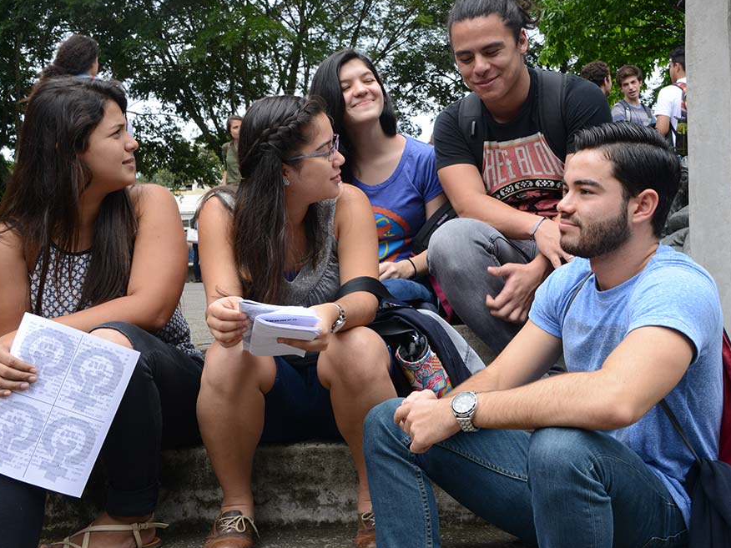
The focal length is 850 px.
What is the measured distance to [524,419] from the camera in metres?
1.85

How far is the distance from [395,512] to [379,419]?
217 millimetres

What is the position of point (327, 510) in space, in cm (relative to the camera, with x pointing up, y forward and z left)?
(-77, 277, 12)

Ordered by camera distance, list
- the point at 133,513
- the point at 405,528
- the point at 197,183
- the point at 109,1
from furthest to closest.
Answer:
the point at 197,183 → the point at 109,1 → the point at 133,513 → the point at 405,528

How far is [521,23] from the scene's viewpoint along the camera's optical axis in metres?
3.06

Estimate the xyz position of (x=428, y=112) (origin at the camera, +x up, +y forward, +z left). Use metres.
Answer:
(3.16, 16.62, -1.23)

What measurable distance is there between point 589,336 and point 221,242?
1.20 meters

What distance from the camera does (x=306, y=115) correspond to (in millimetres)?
2706

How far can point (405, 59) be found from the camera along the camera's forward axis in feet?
50.6

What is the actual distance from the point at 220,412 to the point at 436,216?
3.99ft

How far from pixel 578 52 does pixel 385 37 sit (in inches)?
136

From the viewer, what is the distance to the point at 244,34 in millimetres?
12279

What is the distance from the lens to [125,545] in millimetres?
2520

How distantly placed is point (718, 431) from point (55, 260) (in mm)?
1978

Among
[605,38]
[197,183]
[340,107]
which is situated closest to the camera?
[340,107]

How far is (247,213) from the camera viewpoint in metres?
2.67

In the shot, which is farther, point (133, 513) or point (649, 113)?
point (649, 113)

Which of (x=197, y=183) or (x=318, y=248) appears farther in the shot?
(x=197, y=183)

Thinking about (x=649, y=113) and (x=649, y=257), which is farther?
(x=649, y=113)

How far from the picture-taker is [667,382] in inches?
68.7

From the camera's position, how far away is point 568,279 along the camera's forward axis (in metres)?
2.17

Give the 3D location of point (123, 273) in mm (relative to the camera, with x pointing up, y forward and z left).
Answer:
(3, 2676, 761)

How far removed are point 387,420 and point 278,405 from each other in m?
0.72
